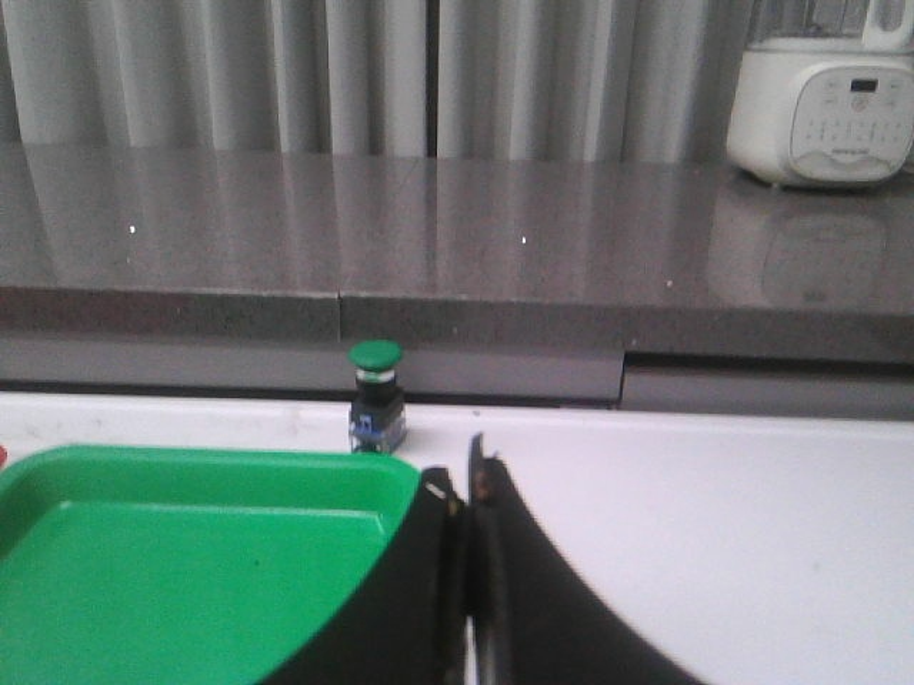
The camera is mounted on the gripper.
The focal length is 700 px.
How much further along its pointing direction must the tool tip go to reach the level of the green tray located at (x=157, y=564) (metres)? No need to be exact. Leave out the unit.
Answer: 0.22
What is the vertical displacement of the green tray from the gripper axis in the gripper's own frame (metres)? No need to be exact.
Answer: down: 0.19
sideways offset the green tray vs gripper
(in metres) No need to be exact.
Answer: left: 0.17
